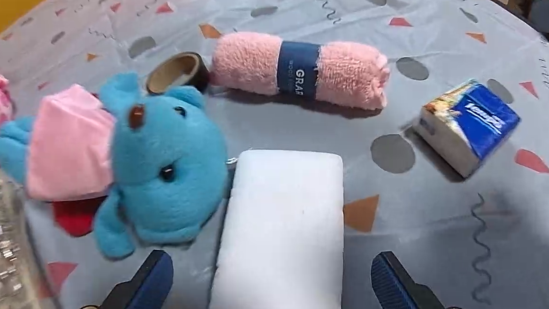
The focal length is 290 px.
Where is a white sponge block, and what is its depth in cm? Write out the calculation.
Pixel: (281, 246)
Opposite edges: (219, 239), (343, 252)
Apparent span = √((343 − 219)² + (252 − 239)²) = 125 px
True span ≈ 5.7 cm
Depth = focal length × true span ÷ apparent span = 290 × 5.7 ÷ 125 = 13.2 cm
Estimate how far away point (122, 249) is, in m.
0.137
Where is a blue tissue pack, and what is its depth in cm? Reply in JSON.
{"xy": [468, 125], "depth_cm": 14.5}
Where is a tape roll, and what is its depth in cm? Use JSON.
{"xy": [177, 72], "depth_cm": 21.2}
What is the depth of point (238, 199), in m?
0.140
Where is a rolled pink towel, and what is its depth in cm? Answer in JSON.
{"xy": [297, 72], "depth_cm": 17.7}
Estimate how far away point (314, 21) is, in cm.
26.0
